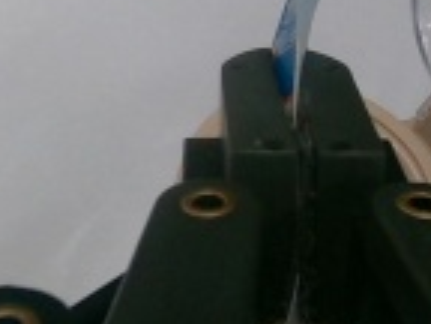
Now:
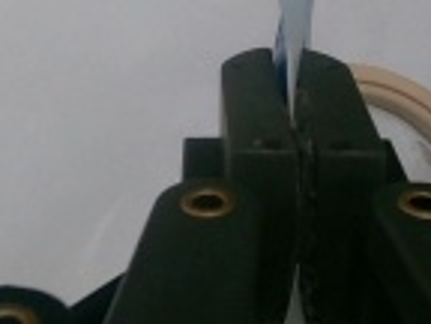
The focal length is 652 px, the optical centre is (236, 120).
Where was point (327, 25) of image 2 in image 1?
hidden
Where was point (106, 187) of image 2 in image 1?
[88, 198]
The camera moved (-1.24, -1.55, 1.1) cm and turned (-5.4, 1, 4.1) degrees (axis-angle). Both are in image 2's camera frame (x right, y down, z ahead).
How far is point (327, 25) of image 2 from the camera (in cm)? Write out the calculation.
In image 1: hidden, so can't triangulate
Depth by eye ≈ 30.9 cm
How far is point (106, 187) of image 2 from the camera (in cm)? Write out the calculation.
In image 1: (88, 198)
Lens distortion: small
With the camera's turn undone = (88, 198) rotated by (5.4, -1, -4.1) degrees = (81, 147)
Disparity in y = 147 - 187 = -40 px
Pixels from centre = 147 - 120 = 27 px
Depth = (focal length × move down - pixels from centre × move ahead) / disparity = (652 × (-1.55) - 27 × 1.1) / (-40) = (-1010.6 - 29.7) / (-40) = -1040.3 / (-40) = 26.0 cm
